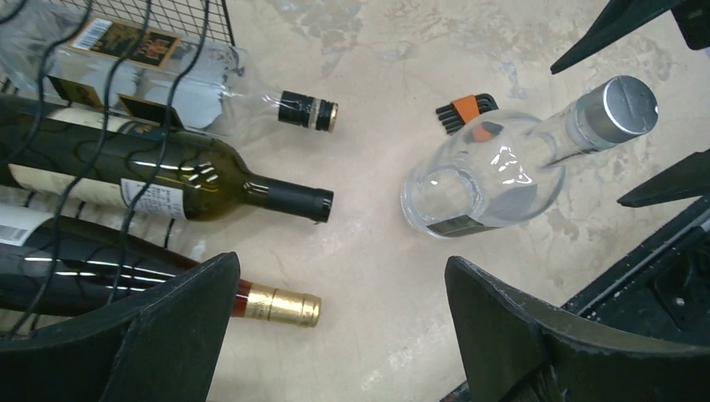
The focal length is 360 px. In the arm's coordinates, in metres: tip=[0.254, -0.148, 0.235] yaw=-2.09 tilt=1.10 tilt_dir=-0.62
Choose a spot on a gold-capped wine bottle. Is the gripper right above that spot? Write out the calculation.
Gold-capped wine bottle: at (280, 306)
Going straight down, the gripper lands at: (307, 282)
Offset right in the image ~ -0.024 m
Offset up in the image ~ -0.022 m
Image right, in the arm's axes = (cos(yaw), sin(yaw)) = (cos(-2.09), sin(-2.09)) = (-0.496, -0.868)
Image up, in the arm's axes = (-sin(yaw), cos(yaw)) = (0.868, -0.496)
Move = offset right * image right + offset up * image up = -0.024 * (-0.496, -0.868) + (-0.022) * (0.868, -0.496) = (-0.007, 0.032) m
New position = tip + move = (0.254, -0.148) + (-0.007, 0.032) = (0.247, -0.116) m
Length of the move = sqrt((-0.007)**2 + 0.032**2) = 0.033 m
Lined up (within 0.02 m)? 0.033 >= 0.02, so no
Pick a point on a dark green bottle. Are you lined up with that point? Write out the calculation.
Dark green bottle: at (209, 188)
Going straight down, the gripper lands at: (307, 282)
Offset right in the image ~ -0.085 m
Offset up in the image ~ 0.069 m
Image right, in the arm's axes = (cos(yaw), sin(yaw)) = (cos(-2.09), sin(-2.09)) = (-0.496, -0.868)
Image up, in the arm's axes = (-sin(yaw), cos(yaw)) = (0.868, -0.496)
Move = offset right * image right + offset up * image up = -0.085 * (-0.496, -0.868) + 0.069 * (0.868, -0.496) = (0.102, 0.040) m
New position = tip + move = (0.254, -0.148) + (0.102, 0.040) = (0.356, -0.108) m
Length of the move = sqrt(0.102**2 + 0.040**2) = 0.110 m
Lined up (within 0.02 m)? 0.110 >= 0.02, so no
